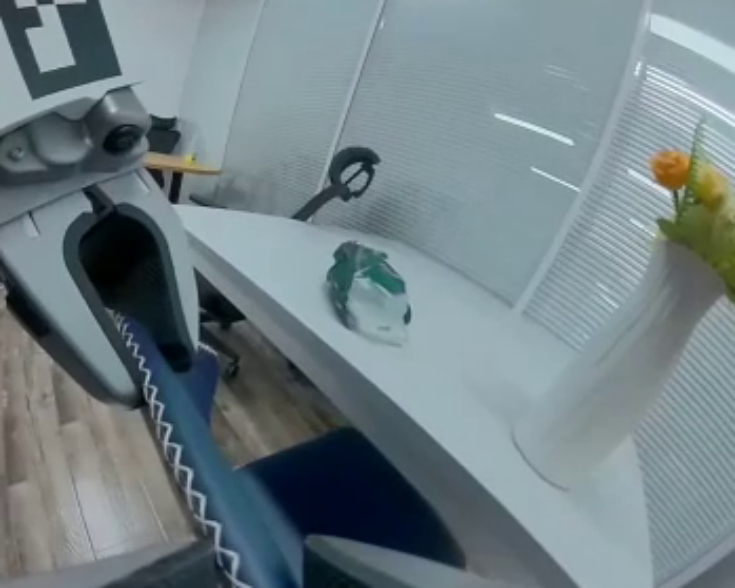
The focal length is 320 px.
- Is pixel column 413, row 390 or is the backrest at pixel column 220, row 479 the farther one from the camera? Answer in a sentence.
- As for pixel column 413, row 390 and the backrest at pixel column 220, row 479, the farther away is pixel column 413, row 390.
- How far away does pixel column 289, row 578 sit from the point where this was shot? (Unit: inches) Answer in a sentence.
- The camera sees pixel column 289, row 578 at a depth of 3.3 inches.
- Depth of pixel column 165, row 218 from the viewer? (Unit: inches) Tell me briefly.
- Pixel column 165, row 218 sits 6.1 inches from the camera.
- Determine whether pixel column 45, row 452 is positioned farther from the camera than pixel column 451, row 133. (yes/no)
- no
